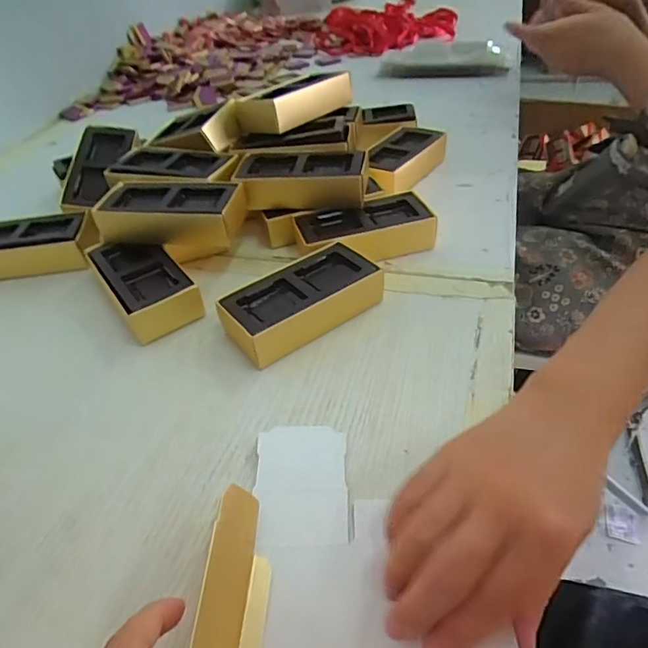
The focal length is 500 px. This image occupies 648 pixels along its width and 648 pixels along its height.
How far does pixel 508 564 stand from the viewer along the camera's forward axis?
0.20 meters

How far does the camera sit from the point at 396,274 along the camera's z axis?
0.41m

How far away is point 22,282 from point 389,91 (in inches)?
24.31

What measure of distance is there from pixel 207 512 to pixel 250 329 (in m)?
0.13

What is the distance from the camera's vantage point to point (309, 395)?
330mm

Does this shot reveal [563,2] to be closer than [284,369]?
No

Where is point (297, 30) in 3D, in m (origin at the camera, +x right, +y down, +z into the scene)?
(-0.058, -0.643, 1.101)

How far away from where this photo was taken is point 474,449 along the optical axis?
230 millimetres

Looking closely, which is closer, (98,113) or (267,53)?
(98,113)

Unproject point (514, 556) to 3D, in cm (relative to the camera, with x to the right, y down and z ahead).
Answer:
(7.5, 9.2, 19.8)

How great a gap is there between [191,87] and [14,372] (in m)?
0.62

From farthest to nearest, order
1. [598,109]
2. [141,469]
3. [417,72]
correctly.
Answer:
[598,109] → [417,72] → [141,469]

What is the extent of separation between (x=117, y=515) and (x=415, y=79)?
75.8 cm

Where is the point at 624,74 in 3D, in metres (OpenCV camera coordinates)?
(0.413, -0.342, 0.691)

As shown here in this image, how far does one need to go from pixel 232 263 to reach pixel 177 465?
0.679 feet

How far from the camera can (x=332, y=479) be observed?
0.28 m

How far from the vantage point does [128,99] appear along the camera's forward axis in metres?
0.83

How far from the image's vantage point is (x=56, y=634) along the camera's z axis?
0.24 meters

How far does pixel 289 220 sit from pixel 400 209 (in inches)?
3.91

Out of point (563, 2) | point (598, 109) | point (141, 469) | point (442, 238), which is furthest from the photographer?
point (598, 109)

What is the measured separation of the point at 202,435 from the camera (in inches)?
12.37

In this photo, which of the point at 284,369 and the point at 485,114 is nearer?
the point at 284,369

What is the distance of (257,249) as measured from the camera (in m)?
0.46
